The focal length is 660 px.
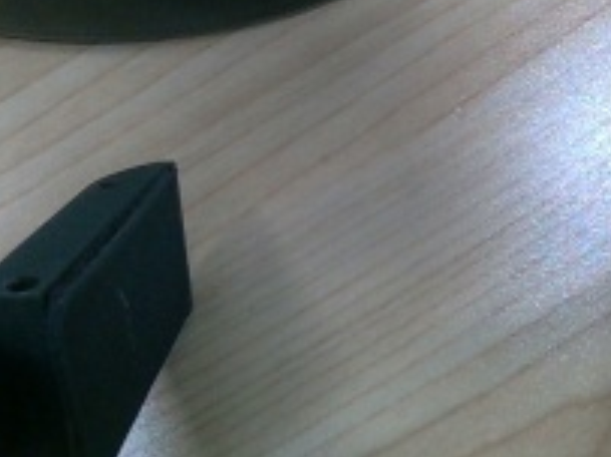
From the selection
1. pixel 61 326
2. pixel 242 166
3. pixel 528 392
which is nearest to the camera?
pixel 61 326

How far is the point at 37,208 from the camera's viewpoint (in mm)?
121

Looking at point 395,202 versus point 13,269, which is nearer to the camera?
point 13,269

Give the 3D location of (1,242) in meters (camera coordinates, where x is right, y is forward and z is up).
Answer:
(-0.052, 0.120, -0.002)

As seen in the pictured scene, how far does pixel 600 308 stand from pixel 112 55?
0.103 m

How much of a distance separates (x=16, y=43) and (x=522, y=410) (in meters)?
0.118

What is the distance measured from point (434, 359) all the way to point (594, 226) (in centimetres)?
3.7

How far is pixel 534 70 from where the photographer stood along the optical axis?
12.4 cm

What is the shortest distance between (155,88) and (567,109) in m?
0.079

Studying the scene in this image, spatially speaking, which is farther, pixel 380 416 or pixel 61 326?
pixel 380 416

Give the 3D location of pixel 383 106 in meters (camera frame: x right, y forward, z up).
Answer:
(0.015, 0.123, 0.023)

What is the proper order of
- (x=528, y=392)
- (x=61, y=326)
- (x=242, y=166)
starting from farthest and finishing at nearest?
(x=242, y=166) > (x=528, y=392) > (x=61, y=326)

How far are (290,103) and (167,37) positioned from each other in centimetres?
2.8

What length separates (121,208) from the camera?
84mm

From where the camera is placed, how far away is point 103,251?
0.253 feet

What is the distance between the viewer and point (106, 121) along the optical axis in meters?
0.127

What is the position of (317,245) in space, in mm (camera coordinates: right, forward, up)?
(2, 114, -3)

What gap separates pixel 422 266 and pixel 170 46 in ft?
0.219

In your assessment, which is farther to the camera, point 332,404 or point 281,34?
point 281,34

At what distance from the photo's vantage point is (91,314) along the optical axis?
0.240 feet

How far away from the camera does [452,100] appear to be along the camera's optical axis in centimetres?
12.2

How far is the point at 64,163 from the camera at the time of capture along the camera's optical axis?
12.5 cm

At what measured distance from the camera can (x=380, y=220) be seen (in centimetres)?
11.5
